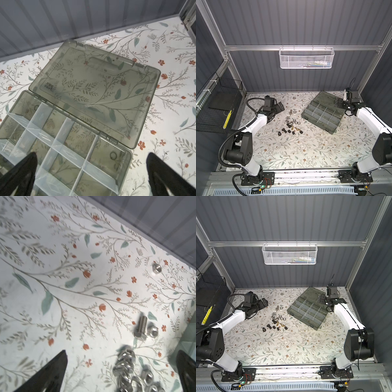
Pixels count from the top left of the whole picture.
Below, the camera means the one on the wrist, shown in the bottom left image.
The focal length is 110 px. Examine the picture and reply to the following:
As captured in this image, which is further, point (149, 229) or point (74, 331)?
point (149, 229)

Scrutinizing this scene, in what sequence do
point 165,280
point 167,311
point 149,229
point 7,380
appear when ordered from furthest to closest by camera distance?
point 149,229, point 165,280, point 167,311, point 7,380

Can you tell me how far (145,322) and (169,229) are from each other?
28.7cm

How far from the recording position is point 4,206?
0.778 feet

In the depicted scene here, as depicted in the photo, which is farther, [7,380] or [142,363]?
[142,363]

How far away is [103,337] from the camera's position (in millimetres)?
220

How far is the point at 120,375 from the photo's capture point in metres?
0.201

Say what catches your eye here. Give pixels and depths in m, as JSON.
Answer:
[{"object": "silver bolt", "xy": [141, 330], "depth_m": 0.226}, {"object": "nut", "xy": [152, 331], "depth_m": 0.236}]

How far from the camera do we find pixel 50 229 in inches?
9.79

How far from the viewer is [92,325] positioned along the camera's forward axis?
22.1 cm

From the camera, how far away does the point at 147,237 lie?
343mm

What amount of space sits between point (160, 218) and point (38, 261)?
1.089 ft

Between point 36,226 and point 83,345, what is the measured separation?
0.230 m

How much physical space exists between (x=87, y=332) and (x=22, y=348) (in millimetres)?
94

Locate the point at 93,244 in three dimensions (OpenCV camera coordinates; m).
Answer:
(-0.008, -0.107, 0.265)

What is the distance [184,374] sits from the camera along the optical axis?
0.229ft

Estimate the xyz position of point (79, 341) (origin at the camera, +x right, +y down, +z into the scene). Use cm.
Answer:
(-3.0, 8.0, 21.0)

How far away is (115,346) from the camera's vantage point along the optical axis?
0.722 feet
